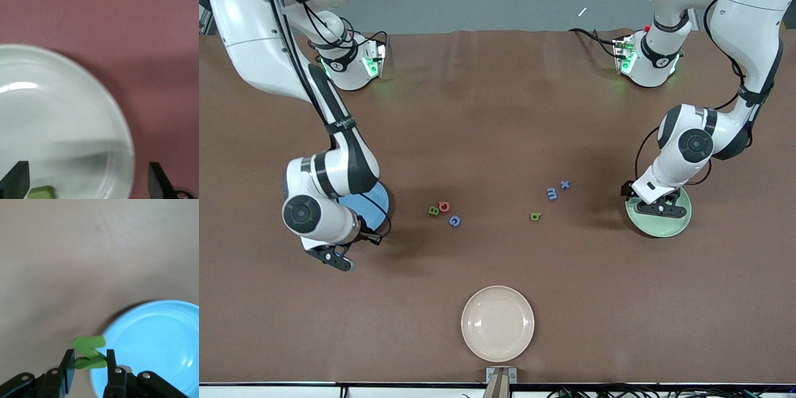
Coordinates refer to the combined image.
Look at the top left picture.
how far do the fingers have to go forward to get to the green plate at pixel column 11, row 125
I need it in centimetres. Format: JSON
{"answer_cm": 2.9}
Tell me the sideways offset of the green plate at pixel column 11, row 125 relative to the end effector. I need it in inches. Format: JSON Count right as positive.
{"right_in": -2.9}
